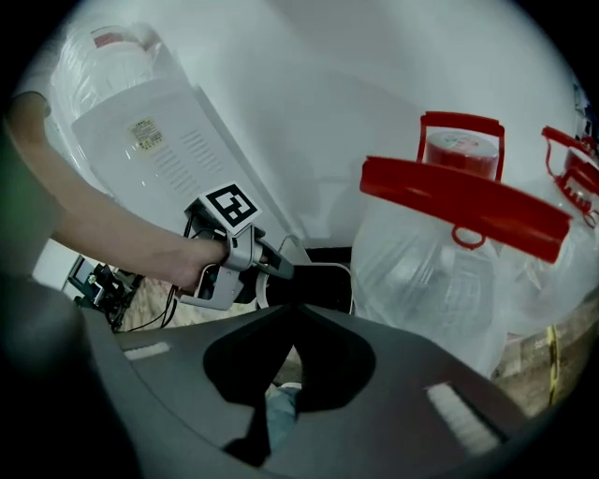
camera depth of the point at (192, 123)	22 centimeters
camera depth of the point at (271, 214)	44 centimeters
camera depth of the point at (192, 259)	14 centimeters
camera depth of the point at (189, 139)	22 centimeters
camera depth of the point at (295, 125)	26 centimeters
